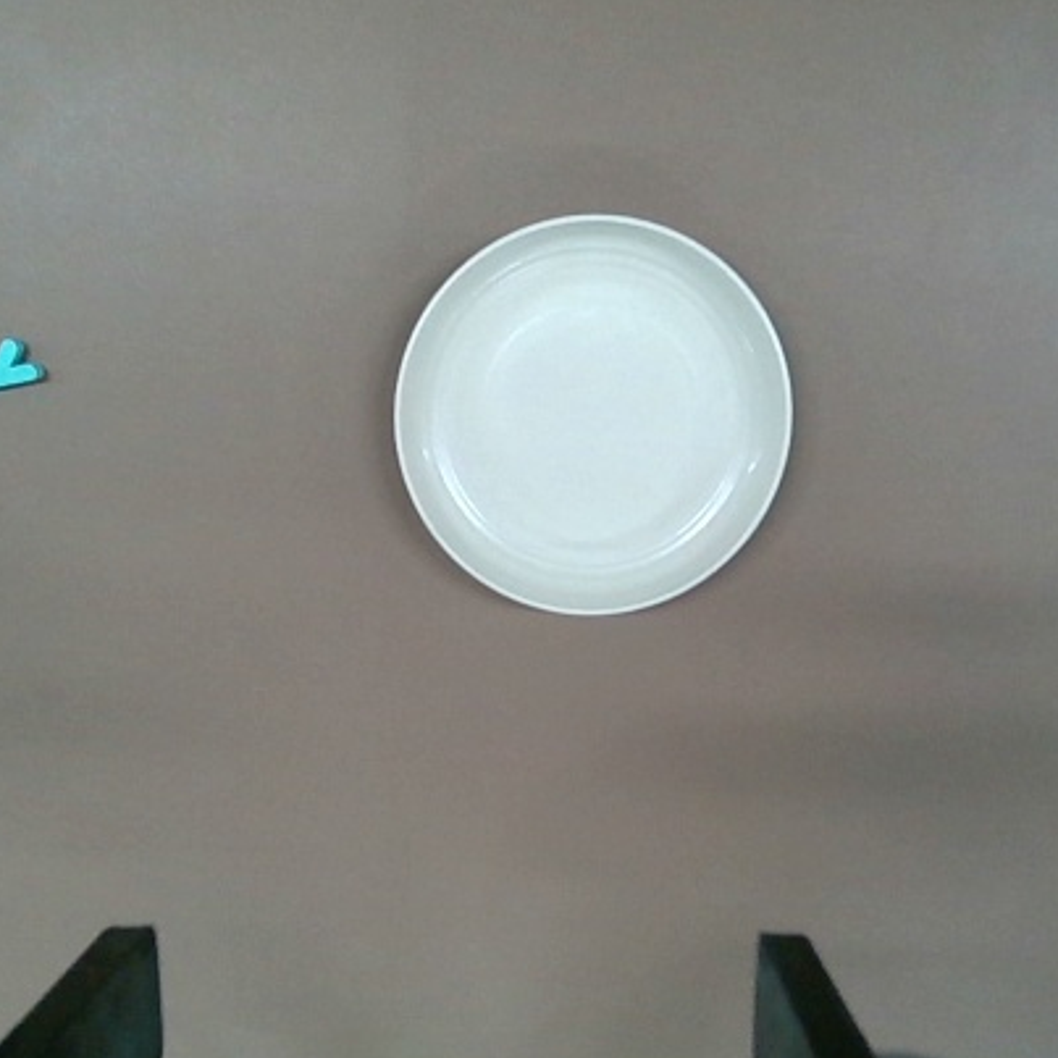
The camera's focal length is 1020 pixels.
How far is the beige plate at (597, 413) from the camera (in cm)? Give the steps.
Actual size ≈ 19.9 cm
Opposite edges: (593, 216), (593, 615)
Size in the image = 615 − 216 = 399 px
Depth = focal length × actual size / size in the image = 1020 × 19.9 / 399 = 50.9 cm
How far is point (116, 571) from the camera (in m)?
0.556
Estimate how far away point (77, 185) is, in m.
0.505
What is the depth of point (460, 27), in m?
0.484
